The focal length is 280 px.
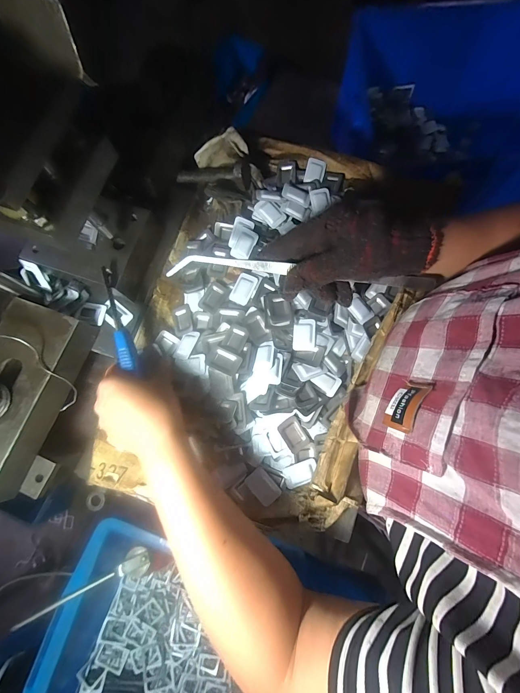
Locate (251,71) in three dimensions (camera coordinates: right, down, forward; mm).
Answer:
(-30, -1033, 1127)

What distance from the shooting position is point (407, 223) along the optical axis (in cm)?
27.2

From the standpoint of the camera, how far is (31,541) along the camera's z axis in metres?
1.092

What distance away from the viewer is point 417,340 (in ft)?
0.851

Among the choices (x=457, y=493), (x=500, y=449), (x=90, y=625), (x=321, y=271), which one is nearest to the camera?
(x=500, y=449)

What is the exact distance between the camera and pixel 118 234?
333mm

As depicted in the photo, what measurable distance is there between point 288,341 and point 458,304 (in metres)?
0.176

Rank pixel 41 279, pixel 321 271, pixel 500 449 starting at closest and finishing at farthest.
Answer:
pixel 500 449, pixel 321 271, pixel 41 279

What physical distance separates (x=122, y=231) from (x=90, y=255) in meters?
0.045

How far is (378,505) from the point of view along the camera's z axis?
0.747ft

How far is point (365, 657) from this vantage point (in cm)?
16.6

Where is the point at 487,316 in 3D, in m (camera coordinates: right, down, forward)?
(0.166, -0.021, 0.203)

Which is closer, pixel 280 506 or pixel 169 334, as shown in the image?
pixel 280 506

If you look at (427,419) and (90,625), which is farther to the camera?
(90,625)

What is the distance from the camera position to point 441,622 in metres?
0.146

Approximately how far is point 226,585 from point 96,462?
8.48 inches

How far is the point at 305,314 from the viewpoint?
1.183ft

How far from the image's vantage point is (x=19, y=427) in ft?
0.930

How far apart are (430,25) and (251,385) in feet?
2.478

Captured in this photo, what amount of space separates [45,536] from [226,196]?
145.4 cm

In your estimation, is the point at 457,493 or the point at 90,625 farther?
the point at 90,625

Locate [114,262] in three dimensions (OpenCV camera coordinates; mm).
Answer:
(-162, -92, 326)

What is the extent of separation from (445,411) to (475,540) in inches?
3.12
